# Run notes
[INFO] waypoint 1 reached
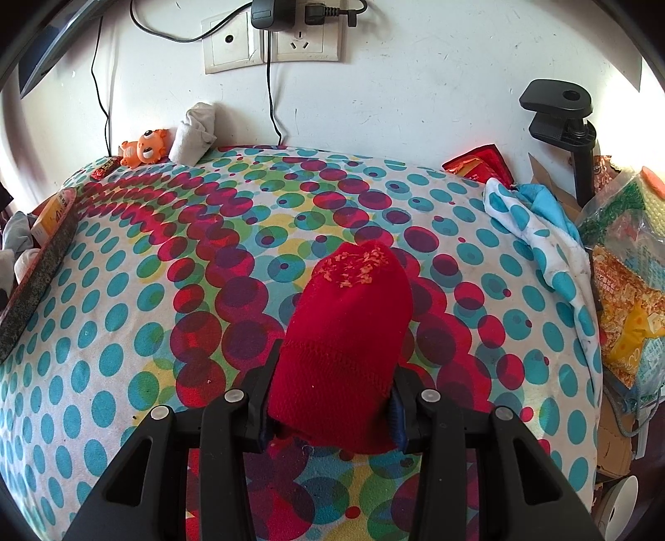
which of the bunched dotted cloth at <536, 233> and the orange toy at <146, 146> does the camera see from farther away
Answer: I think the orange toy.
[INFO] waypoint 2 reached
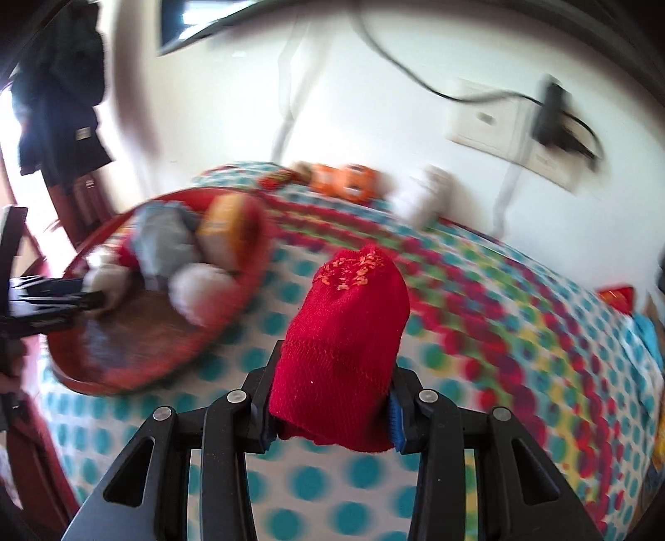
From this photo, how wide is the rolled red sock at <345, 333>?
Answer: roughly 0.042 m
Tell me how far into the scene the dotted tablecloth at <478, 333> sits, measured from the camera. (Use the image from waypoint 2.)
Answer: The camera is 0.203 m from the dotted tablecloth at <478, 333>.
